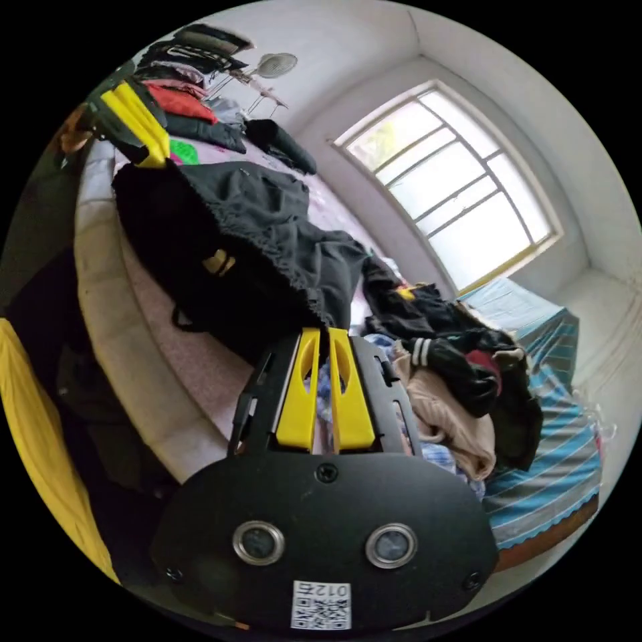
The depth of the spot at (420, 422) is 0.29 metres.
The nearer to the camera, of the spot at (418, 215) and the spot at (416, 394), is the spot at (416, 394).
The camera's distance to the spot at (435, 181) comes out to 1.63 metres.
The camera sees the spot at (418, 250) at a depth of 1.89 metres.
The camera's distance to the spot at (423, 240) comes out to 1.83 metres.
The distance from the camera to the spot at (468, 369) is 0.33 metres.
